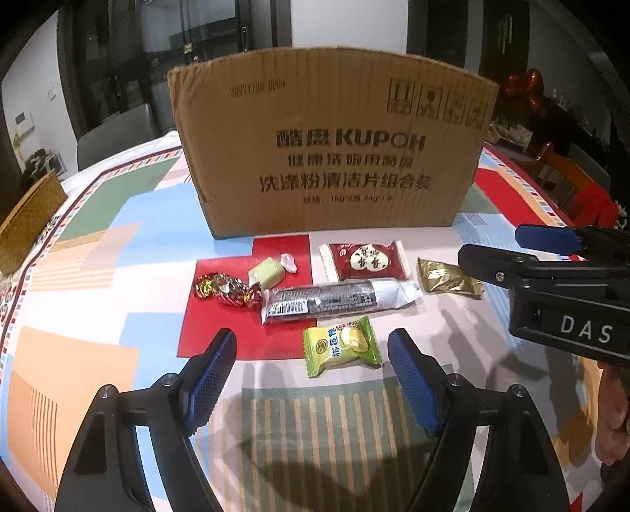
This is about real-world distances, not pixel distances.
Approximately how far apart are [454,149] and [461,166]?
0.019 m

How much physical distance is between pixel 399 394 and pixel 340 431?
41 millimetres

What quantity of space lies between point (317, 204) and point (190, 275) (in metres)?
0.117

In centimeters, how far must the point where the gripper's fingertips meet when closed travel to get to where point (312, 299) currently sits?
2.3

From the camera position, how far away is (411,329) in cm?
14.8

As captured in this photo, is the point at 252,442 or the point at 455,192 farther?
the point at 455,192

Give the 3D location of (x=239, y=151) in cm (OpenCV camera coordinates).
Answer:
(-4.8, -7.7, 14.1)

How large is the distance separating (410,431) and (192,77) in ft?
0.786

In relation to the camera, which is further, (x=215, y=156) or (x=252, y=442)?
(x=215, y=156)

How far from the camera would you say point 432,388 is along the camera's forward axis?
6.9 cm

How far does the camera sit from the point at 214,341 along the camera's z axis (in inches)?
3.94

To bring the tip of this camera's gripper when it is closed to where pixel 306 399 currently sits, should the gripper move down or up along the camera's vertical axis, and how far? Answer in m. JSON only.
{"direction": "down", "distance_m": 0.040}

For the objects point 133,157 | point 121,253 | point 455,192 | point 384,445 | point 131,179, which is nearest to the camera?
point 384,445

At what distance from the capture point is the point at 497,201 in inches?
9.95

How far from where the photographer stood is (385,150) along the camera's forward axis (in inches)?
5.80

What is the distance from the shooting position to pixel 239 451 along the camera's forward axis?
10.1cm

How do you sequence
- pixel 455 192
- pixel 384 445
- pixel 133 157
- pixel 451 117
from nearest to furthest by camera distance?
pixel 384 445
pixel 451 117
pixel 455 192
pixel 133 157

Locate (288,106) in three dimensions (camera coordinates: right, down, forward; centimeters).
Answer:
(-1.4, -9.6, 12.0)

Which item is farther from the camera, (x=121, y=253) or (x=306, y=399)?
(x=121, y=253)

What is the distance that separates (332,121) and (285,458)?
197 mm

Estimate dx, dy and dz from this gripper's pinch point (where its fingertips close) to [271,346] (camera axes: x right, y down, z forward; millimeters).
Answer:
(-25, 14, 14)

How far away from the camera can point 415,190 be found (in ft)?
0.574

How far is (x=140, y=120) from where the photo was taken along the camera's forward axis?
514 mm

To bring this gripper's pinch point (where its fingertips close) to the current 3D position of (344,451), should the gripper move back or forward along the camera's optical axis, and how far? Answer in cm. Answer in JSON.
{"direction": "back", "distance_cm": 2.9}

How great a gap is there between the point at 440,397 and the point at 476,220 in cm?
23.3

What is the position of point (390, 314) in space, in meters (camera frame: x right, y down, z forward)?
(0.053, 0.032, 0.156)

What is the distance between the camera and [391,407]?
117 millimetres
